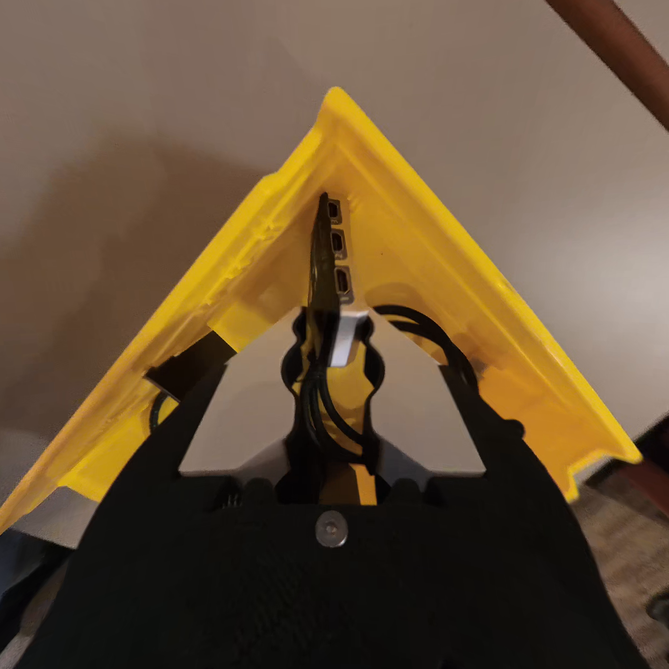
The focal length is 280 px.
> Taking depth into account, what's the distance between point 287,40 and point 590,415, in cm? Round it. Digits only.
26
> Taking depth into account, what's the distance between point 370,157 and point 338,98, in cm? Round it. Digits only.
2
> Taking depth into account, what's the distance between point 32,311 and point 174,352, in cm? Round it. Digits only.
15
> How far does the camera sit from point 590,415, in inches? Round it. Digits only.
6
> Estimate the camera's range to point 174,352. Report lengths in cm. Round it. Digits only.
16
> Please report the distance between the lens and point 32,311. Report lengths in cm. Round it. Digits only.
21
